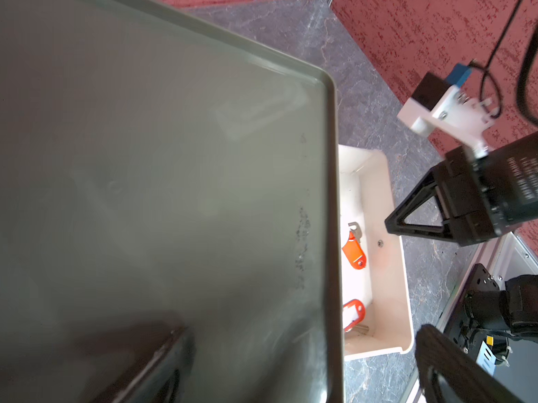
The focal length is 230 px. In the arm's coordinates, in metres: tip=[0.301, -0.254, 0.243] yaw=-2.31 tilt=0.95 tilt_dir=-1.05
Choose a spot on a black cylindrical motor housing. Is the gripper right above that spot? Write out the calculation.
Black cylindrical motor housing: pixel (530, 190)
Spot straight below the gripper: (281, 332)
Gap right in the image ≈ 0.154 m
Gap up in the image ≈ 0.079 m
Image right, in the arm's axes = (cos(yaw), sin(yaw)) = (cos(-2.31), sin(-2.31)) = (-0.674, -0.739)
Image up, in the arm's axes = (-sin(yaw), cos(yaw)) = (0.739, -0.674)
Move = gap right × image right + gap up × image up = 0.154 × (-0.674, -0.739) + 0.079 × (0.739, -0.674) = (-0.045, -0.167) m
New position = tip + move = (0.301, -0.254) + (-0.045, -0.167) = (0.256, -0.421) m
Length of the move = √((-0.045)² + (-0.167)²) = 0.173 m
Lined up (within 0.02 m)? 0.173 ≥ 0.02, so no
